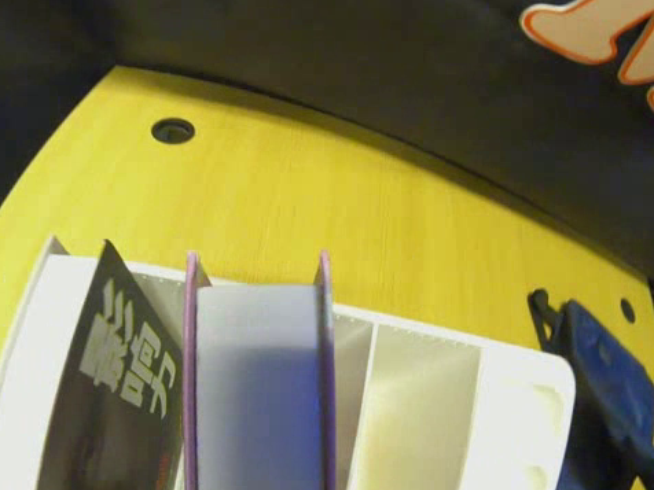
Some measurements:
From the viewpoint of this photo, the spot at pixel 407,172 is 64.9 centimeters away.
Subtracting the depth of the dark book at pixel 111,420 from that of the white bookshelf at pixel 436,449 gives 11.2 centimeters.
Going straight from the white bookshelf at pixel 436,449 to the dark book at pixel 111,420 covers 22.5 centimeters.
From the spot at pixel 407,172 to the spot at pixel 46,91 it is 54.4 centimeters.
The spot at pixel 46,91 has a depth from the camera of 51.4 centimeters.
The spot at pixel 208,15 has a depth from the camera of 42.4 centimeters.
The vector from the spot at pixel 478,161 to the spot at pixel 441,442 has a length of 47.1 centimeters.
